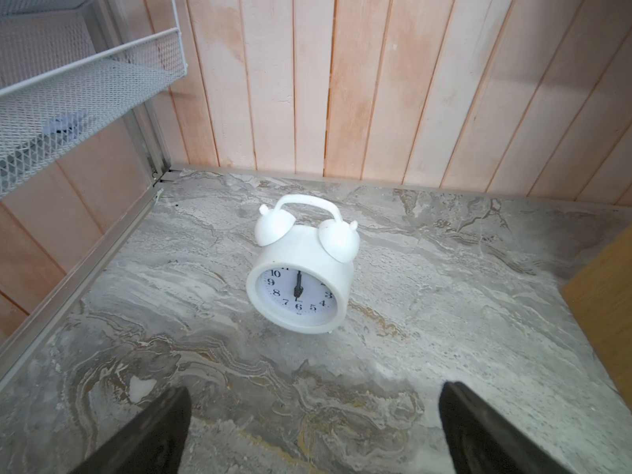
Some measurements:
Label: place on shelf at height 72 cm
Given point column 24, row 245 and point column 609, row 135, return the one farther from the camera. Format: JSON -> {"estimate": "point column 609, row 135"}
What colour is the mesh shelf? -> White
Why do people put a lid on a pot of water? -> A lid keeps heat in so the water boils faster.
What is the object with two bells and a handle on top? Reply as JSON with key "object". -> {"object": "alarm clock"}
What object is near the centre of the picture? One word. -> Clock
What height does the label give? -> The label gives a height of 72 cm.
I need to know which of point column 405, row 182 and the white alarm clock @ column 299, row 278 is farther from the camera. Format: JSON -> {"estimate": "point column 405, row 182"}
